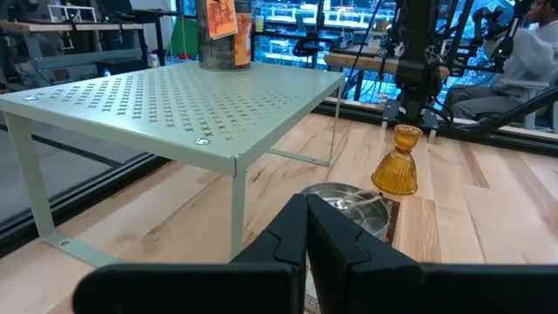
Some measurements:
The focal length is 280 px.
How long would a straight line from the spot at (132, 49) to the spot at (146, 227) be (meters)? Answer: 3.28 metres
How long would a straight line from the spot at (174, 30) to the spot at (112, 44) be (meters)? Answer: 0.87 metres
How long would a straight line from the spot at (122, 94) to the spot at (72, 67) be (meters)? Answer: 3.11 metres
